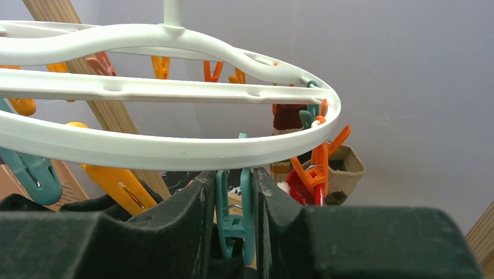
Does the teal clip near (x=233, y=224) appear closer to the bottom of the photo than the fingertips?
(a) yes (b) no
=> (a)
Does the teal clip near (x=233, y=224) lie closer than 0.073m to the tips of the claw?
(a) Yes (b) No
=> (a)
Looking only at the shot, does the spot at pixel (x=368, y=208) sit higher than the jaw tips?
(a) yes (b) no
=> (b)
